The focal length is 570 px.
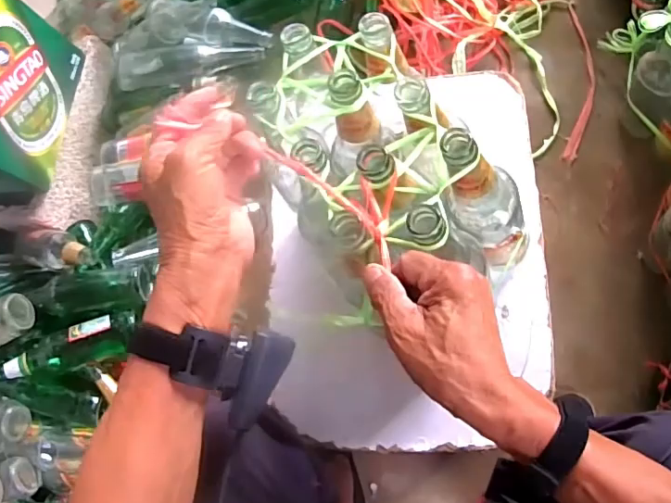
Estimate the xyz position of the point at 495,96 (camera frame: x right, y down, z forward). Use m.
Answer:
(0.197, -0.190, 0.664)

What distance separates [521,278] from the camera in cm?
61.7

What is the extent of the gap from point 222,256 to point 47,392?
0.707 meters

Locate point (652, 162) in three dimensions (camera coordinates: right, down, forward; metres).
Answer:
(0.492, -0.143, 0.781)

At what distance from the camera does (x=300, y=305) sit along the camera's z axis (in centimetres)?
67.3

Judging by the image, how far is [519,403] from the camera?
12.51 inches

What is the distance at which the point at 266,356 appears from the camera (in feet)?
1.216

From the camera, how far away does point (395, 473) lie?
805 millimetres

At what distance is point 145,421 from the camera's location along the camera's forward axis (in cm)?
31.6

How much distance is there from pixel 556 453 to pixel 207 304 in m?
0.230

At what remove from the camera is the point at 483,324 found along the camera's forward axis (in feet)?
1.114

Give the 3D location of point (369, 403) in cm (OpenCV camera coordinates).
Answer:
(3.9, 17.1, 62.9)

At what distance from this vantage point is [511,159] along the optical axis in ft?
2.086

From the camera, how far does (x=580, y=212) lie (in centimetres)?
83.6

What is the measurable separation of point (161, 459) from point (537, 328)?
437 mm
